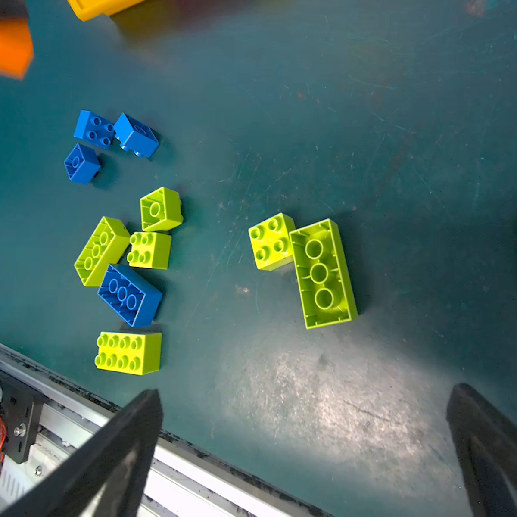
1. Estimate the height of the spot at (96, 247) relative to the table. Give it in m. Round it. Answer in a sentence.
It's 0.02 metres up.
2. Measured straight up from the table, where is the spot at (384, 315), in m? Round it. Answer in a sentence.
Its height is 0.00 metres.
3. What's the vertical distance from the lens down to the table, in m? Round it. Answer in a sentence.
It's 0.21 metres up.
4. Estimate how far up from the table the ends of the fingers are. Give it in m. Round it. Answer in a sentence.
I'd estimate 0.11 metres.
